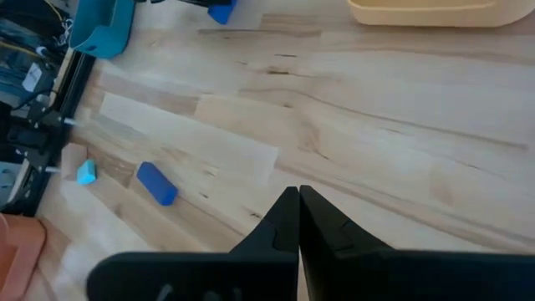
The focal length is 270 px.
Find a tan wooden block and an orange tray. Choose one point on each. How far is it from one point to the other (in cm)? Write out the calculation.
Tan wooden block: pixel (75, 150), depth ≈ 49.3 cm
Orange tray: pixel (21, 229), depth ≈ 49.2 cm
Gap across the image ≈ 17.4 cm
Depth gap = 49.3 - 49.2 = 0.1 cm
Distance = √(gap across the image² + depth gap²) = √(17.4² + 0.1²) = 17.4 cm
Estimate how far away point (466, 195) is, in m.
0.190
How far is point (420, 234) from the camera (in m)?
0.199
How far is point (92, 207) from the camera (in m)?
0.453
